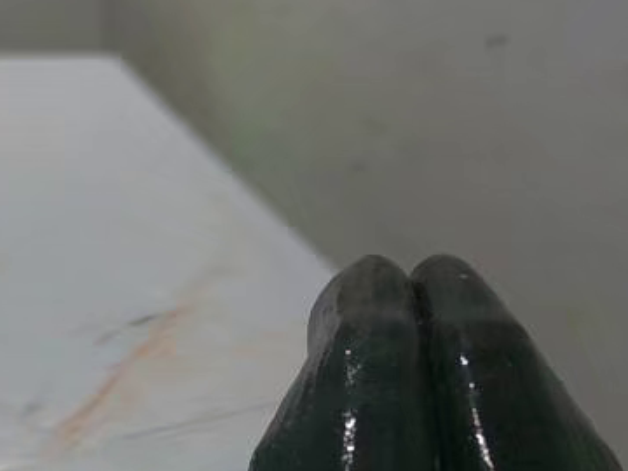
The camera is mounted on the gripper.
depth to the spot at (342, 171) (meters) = 0.85
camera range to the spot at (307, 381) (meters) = 0.07
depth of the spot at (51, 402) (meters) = 0.29
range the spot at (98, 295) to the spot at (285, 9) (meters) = 0.66
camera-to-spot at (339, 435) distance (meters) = 0.06
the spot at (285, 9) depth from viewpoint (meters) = 0.93
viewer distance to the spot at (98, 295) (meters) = 0.37
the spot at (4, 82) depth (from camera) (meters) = 0.88
